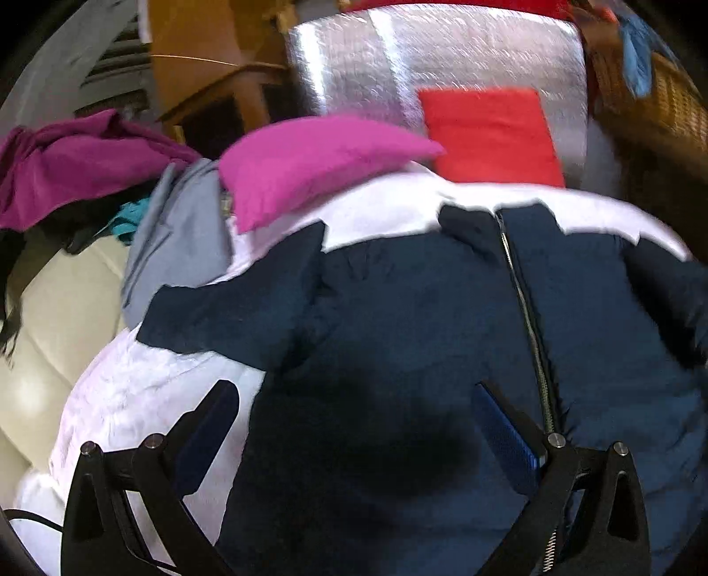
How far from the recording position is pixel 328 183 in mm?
435

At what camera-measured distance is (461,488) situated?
5.21 inches

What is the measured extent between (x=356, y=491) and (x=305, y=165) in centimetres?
43.1

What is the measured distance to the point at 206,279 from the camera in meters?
0.453

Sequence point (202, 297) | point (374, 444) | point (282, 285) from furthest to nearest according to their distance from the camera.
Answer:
point (202, 297), point (282, 285), point (374, 444)

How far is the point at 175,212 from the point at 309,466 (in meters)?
0.551

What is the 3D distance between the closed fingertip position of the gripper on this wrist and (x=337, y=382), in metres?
0.087

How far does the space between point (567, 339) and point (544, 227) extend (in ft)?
0.626

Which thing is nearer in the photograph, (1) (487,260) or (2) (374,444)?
(2) (374,444)

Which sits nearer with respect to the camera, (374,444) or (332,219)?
(374,444)

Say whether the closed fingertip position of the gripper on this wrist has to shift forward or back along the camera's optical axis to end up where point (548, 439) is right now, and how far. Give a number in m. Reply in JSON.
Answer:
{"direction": "back", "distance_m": 0.070}

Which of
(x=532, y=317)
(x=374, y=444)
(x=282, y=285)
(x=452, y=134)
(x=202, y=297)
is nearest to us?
(x=374, y=444)

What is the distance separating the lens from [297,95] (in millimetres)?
709

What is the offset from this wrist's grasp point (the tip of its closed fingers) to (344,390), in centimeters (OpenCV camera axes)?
(-0.6, 3.3, 7.6)

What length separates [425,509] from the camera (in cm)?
12.8

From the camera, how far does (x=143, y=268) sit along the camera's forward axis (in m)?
0.412

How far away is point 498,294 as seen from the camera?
0.241 m

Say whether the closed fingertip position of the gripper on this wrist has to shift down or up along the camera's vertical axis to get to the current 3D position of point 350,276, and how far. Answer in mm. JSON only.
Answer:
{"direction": "up", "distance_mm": 63}

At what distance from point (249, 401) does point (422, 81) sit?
0.939 meters

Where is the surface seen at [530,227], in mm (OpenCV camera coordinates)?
(237, -102, 295)

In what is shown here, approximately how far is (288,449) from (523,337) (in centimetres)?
21.3

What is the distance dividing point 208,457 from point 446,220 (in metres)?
0.361

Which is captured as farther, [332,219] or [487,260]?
[332,219]

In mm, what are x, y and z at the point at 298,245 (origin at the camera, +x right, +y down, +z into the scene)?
(-60, -65, 294)

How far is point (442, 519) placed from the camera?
4.74 inches

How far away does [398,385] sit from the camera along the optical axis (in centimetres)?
20.0

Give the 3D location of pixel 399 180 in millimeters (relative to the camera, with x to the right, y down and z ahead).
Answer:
(93, -244, 492)
